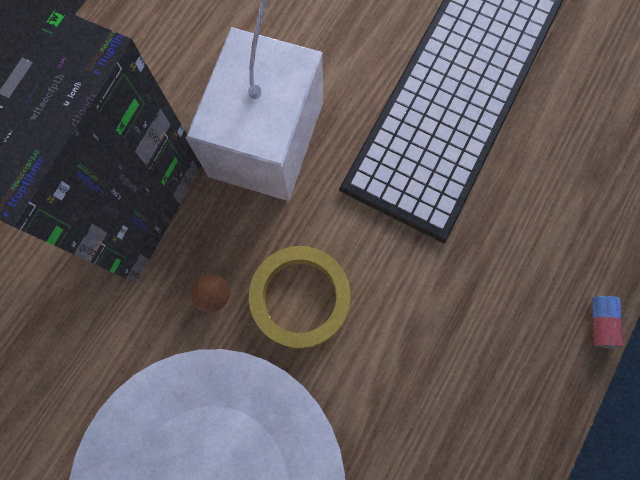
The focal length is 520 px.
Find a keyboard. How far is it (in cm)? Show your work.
Position in the image: (448, 111)
Edges: (404, 72), (503, 122)
Apparent span = sqrt((503 - 404)^2 + (122 - 72)^2) = 111 px
Real span: about 12.7 cm
Distance = focal length * real span / apparent span = 520 * 12.7 / 111 = 59.5 cm
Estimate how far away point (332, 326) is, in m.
0.524
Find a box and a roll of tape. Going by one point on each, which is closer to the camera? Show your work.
Box: at (91, 147), depth: about 38.0 cm
Roll of tape: at (283, 262), depth: about 54.0 cm
Compare the depths: 38.0 < 54.0
Closer: box
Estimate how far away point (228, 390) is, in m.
0.524
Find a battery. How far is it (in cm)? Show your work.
Position in the image: (607, 321)
Edges: (606, 296), (608, 347)
Apparent span = sqrt((608 - 606)^2 + (347 - 296)^2) = 51 px
Real span: about 5.1 cm
Distance = focal length * real span / apparent span = 520 * 5.1 / 51 = 52.0 cm
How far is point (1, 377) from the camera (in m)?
0.537
